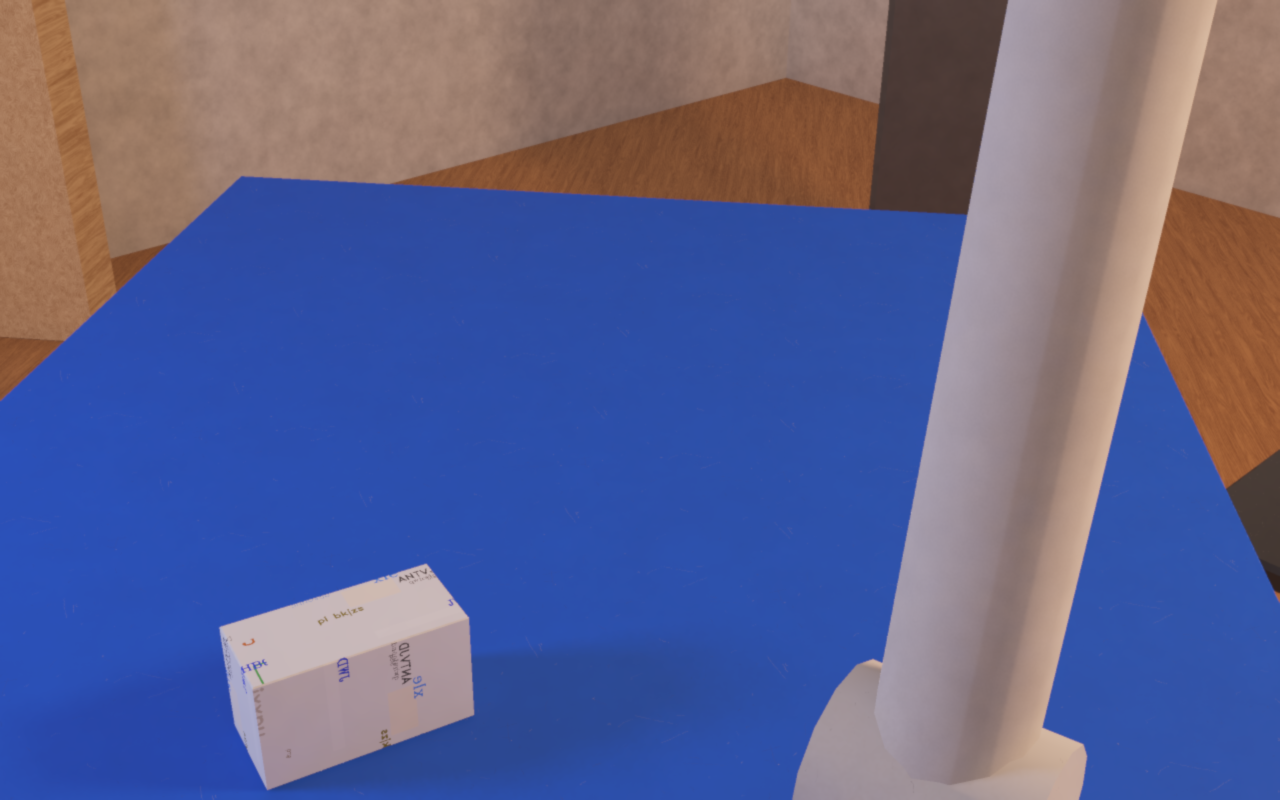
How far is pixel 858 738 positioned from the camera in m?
0.673

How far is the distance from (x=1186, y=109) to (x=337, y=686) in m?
0.559

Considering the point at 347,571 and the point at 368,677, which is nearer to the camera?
the point at 368,677

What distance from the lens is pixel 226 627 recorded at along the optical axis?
853 mm

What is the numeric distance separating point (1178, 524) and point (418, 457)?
613 millimetres

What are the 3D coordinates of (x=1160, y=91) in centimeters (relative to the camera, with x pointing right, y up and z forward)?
(19.8, 11.7, 53.9)

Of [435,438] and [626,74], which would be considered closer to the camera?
[435,438]

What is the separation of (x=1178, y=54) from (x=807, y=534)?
0.606 metres

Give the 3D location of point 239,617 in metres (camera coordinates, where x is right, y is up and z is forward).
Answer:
(-0.279, -0.152, 0.988)

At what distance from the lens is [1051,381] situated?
57.8 cm

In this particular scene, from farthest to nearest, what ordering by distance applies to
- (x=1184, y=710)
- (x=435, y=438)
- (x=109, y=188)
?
(x=109, y=188), (x=435, y=438), (x=1184, y=710)

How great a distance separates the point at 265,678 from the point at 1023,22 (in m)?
0.543

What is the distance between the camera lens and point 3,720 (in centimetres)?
89.2

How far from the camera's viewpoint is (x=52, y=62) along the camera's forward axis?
2.684m

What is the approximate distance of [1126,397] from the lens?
4.246 feet

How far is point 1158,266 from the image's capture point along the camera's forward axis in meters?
3.377

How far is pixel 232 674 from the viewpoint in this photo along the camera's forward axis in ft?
2.799

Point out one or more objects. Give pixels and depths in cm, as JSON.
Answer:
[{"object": "box", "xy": [348, 673], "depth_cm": 83.6}]
